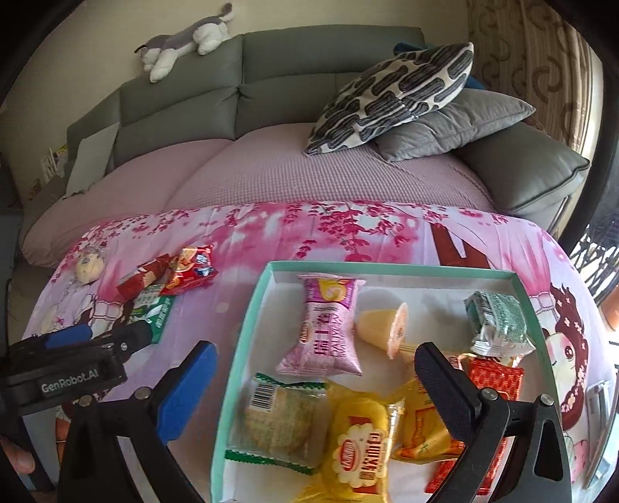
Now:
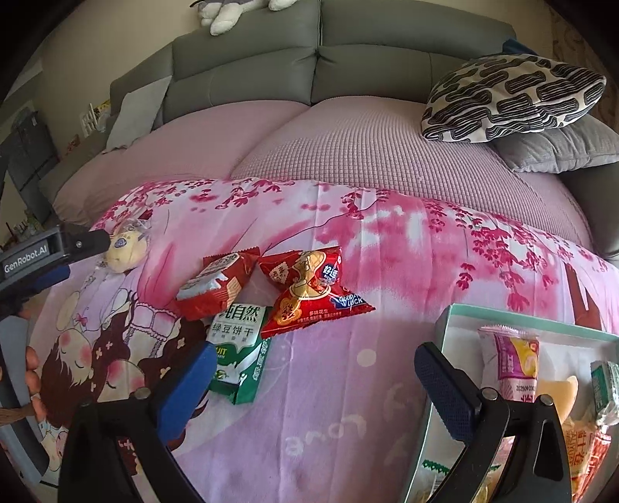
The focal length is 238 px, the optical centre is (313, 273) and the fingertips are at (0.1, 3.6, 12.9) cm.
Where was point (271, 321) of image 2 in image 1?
[164, 288]
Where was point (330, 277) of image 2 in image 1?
[202, 261]
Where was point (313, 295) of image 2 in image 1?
[183, 268]
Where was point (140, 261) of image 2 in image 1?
[99, 274]
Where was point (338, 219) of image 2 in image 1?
[220, 228]
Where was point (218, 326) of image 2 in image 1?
[140, 298]
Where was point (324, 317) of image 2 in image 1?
[193, 283]
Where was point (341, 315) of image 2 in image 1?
[205, 281]
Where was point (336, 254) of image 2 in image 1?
[206, 247]
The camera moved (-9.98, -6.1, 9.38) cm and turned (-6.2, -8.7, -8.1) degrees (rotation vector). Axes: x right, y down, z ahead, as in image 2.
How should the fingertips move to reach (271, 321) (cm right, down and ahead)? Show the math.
Same point in image 1: (164, 288)
Lens distortion: noticeable, but triangulation still works here
Without the rotation = (164, 288) rotated by (6.2, 8.7, 8.1) degrees = (211, 245)
Shift in y = 245 - 321 = -76 px
Pixels from centre = 245 - 273 = -28 px
Depth = (focal length · move down - pixels from centre · move ahead) / shift = (238 · (-6.1) - (-28) · 9.38) / (-76) = (-1451.8 - (-262.64)) / (-76) = -1189.16 / (-76) = 15.6 cm
Right of the camera ≈ -2.9 cm
Down from the camera ≈ 3.3 cm
From the fingertips = (right, down, depth) - fingertips = (-2.9, 3.3, 15.6) - (0.1, 3.6, 12.9) = (-3.0, -0.3, 2.7) cm
Is that point where the fingertips would close? no
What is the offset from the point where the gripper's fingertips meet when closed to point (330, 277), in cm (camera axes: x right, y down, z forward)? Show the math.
Same point in image 1: (202, 261)
Lens distortion: too large to triangulate
Depth by eye ≈ 16.4 cm
Right of the camera = (x - centre x) · depth / focal length = (330 - 313) · 16.4 / 238 = 1.2 cm
Down from the camera = (y - centre y) · depth / focal length = (277 - 273) · 16.4 / 238 = 0.3 cm
From the fingertips = (right, down, depth) - fingertips = (1.2, 0.3, 16.4) - (0.1, 3.6, 12.9) = (1.1, -3.3, 3.5) cm
Is that point where the fingertips would close? no
